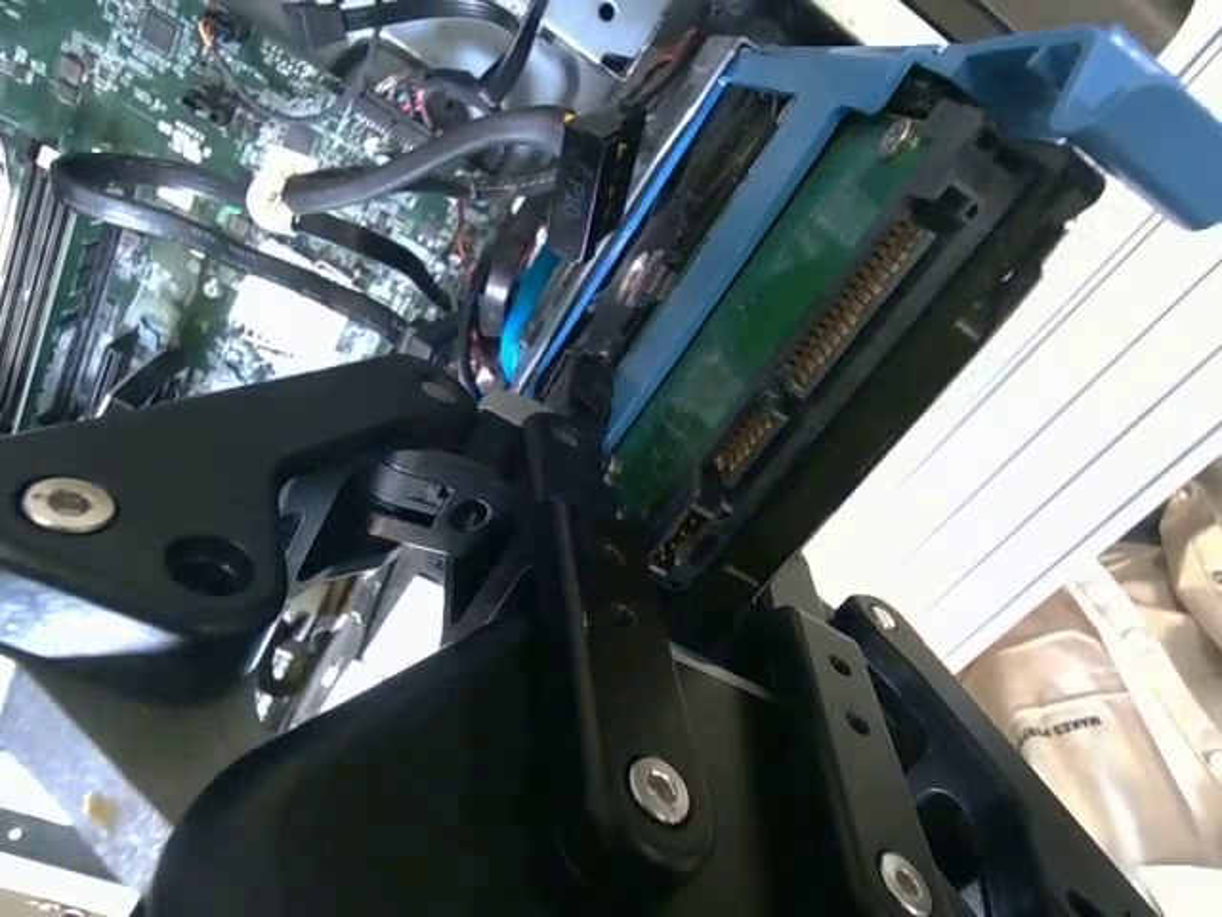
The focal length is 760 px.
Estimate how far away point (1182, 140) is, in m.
0.08
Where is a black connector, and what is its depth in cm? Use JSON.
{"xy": [600, 148], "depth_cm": 11.2}
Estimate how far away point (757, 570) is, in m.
0.11
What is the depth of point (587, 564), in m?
0.09
